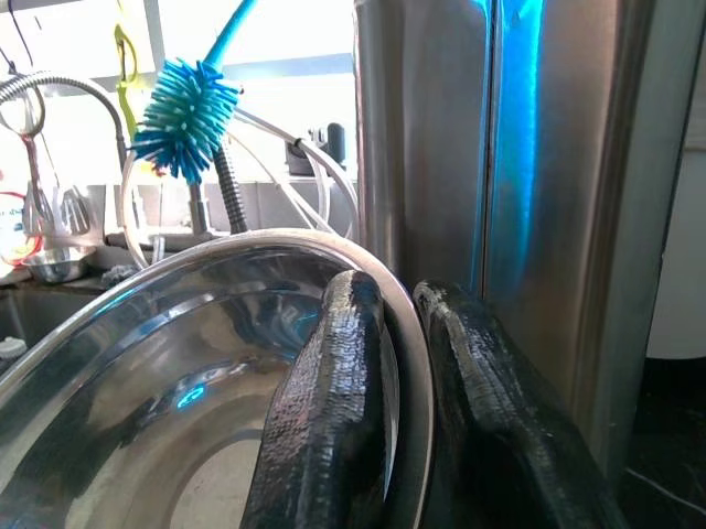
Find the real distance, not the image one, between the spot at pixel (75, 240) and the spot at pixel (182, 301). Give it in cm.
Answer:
55.8
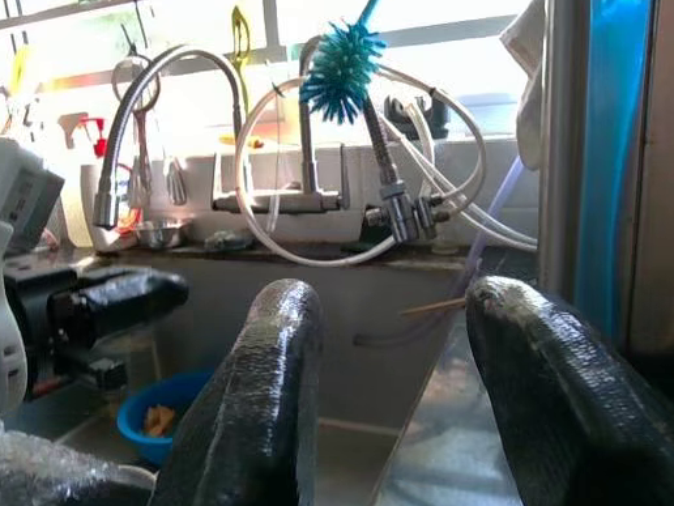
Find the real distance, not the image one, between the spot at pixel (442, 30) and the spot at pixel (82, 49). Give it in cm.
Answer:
55.4
